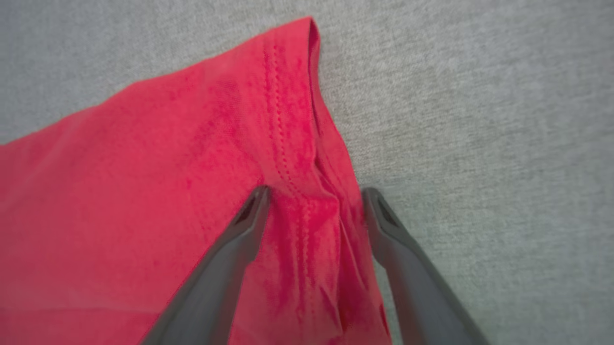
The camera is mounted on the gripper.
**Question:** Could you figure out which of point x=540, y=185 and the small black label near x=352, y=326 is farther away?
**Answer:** no small black label visible

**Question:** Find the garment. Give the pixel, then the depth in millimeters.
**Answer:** x=168, y=191, 115 mm

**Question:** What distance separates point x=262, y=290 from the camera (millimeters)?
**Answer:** 106 mm

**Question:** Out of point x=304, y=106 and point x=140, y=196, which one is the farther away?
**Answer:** point x=140, y=196

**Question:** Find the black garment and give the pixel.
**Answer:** can't see any black garment

